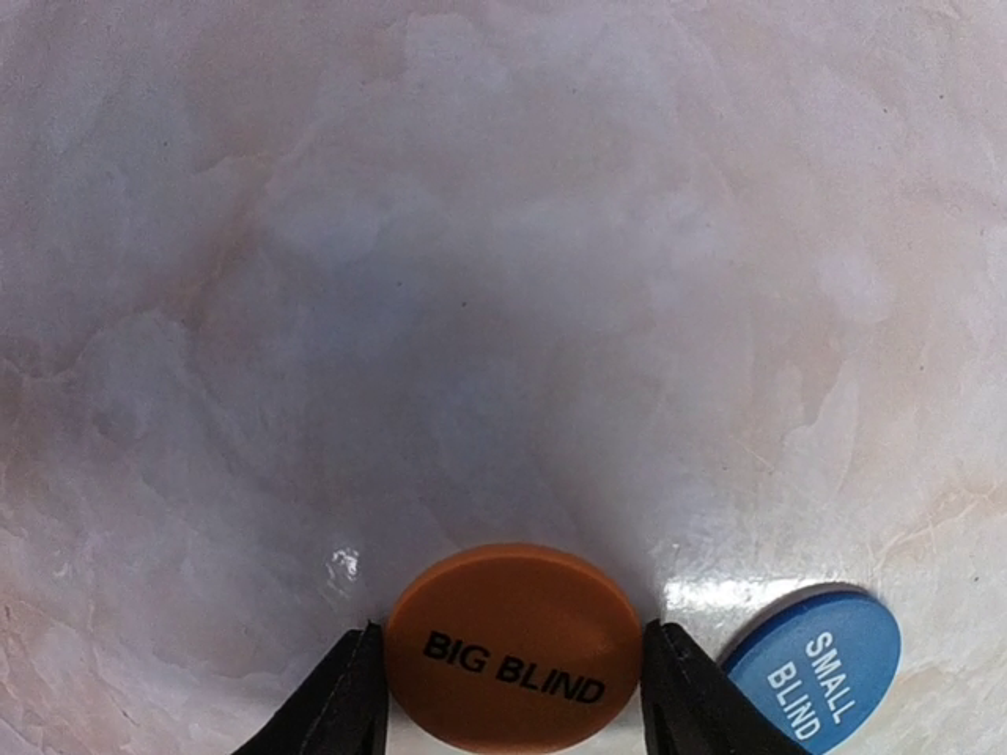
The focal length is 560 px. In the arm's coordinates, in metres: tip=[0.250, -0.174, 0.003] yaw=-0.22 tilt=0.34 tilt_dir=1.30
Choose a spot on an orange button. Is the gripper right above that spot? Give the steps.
Orange button: at (515, 645)
Going straight down, the gripper lands at: (511, 653)
Offset right in the picture ≈ 0.000 m
Offset up in the picture ≈ 0.004 m
Picture right, in the arm's axes = (cos(yaw), sin(yaw)) = (cos(-0.22), sin(-0.22)) = (0.976, -0.218)
Picture up, in the arm's axes = (-sin(yaw), cos(yaw)) = (0.218, 0.976)
Move = offset right × picture right + offset up × picture up = 0.000 × (0.976, -0.218) + 0.004 × (0.218, 0.976) = (0.001, 0.004) m
Target = tip + move = (0.250, -0.174) + (0.001, 0.004) = (0.251, -0.170) m
Length of the move = √(0.001² + 0.004²) = 0.004 m
Lined up (within 0.02 m)? 0.004 < 0.02, so yes
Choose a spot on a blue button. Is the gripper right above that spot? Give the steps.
Blue button: at (815, 667)
Going straight down, the gripper lands at: (511, 653)
Offset right in the picture ≈ 0.064 m
Offset up in the picture ≈ -0.011 m
Picture right, in the arm's axes = (cos(yaw), sin(yaw)) = (cos(-0.22), sin(-0.22)) = (0.976, -0.218)
Picture up, in the arm's axes = (-sin(yaw), cos(yaw)) = (0.218, 0.976)
Move = offset right × picture right + offset up × picture up = 0.064 × (0.976, -0.218) + (-0.011) × (0.218, 0.976) = (0.060, -0.025) m
Target = tip + move = (0.250, -0.174) + (0.060, -0.025) = (0.310, -0.199) m
Length of the move = √(0.060² + (-0.025)²) = 0.065 m
Lined up (within 0.02 m)? 0.065 ≥ 0.02, so no
